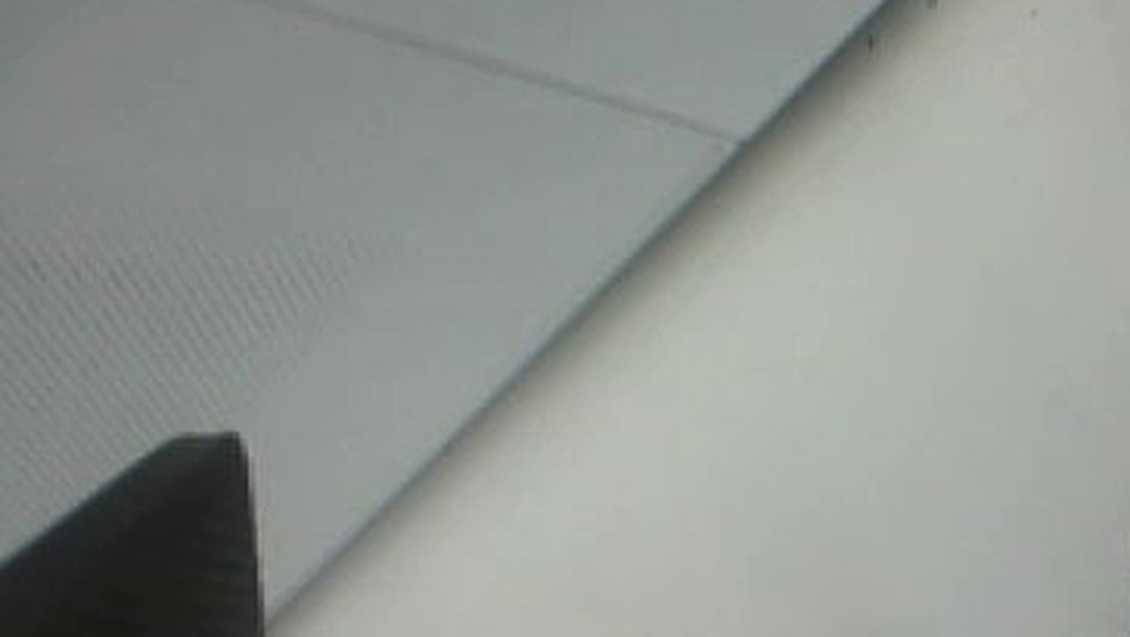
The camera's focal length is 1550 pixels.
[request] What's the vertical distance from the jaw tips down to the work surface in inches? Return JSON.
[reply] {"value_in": 4.5}
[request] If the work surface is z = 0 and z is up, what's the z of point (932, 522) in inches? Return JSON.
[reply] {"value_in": 0.0}
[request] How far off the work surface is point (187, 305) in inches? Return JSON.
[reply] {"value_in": 3.4}
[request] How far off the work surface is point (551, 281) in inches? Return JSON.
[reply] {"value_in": 1.0}
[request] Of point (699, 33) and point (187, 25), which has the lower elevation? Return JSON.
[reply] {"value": "point (699, 33)"}
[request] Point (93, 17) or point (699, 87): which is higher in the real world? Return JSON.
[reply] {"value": "point (93, 17)"}
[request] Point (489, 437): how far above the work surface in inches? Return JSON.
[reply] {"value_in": 0.0}
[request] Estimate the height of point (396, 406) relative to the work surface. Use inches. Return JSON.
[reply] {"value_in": 1.3}
